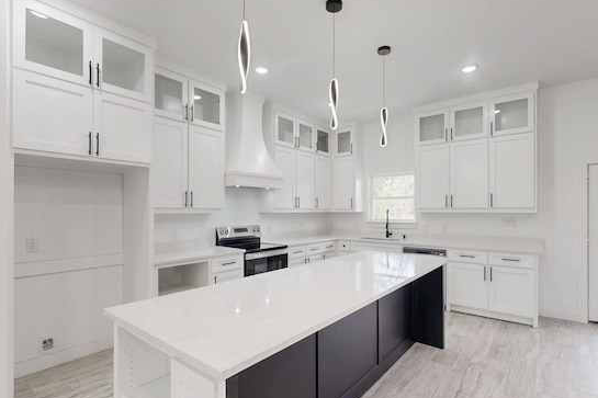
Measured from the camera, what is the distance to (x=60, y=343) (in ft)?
9.34

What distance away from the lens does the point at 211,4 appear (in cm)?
244

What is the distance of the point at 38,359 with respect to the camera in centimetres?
273

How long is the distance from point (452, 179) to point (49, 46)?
4555 millimetres

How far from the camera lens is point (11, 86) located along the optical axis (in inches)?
86.3

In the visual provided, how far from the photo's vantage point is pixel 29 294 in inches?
106

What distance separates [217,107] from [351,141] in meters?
2.57

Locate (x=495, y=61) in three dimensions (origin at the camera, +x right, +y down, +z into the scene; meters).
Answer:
(2.05, -1.42, 3.24)

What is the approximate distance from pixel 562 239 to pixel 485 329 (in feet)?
5.18

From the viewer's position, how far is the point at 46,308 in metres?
2.79

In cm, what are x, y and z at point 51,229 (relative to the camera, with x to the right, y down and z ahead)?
(-219, 28, 282)

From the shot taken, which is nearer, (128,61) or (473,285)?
(128,61)

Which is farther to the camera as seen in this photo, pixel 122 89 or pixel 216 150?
pixel 216 150

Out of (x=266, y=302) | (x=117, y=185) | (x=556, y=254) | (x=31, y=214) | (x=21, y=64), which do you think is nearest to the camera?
(x=266, y=302)

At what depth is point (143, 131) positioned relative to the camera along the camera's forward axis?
284cm

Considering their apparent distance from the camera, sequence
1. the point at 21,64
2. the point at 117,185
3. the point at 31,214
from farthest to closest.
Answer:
the point at 117,185 > the point at 31,214 > the point at 21,64

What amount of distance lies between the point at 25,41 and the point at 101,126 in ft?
2.23

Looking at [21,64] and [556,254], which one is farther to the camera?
[556,254]

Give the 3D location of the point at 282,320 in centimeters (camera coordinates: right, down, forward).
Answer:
(-7, 55, 138)

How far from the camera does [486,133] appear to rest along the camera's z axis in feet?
13.4

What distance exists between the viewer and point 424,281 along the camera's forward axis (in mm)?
3033

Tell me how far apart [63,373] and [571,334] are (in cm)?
507

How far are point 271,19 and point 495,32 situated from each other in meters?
1.93
